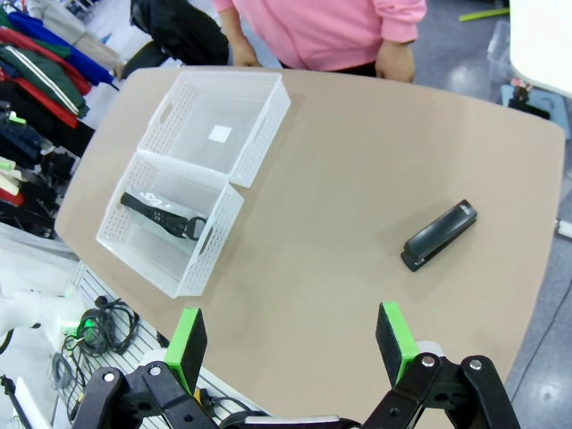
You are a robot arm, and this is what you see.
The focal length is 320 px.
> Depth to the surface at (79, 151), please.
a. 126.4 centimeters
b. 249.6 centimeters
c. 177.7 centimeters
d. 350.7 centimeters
c
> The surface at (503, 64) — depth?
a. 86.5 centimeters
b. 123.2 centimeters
b
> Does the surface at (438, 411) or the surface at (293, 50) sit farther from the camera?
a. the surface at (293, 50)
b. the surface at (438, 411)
a
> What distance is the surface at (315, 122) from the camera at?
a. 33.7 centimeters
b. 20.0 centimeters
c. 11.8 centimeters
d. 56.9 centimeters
d
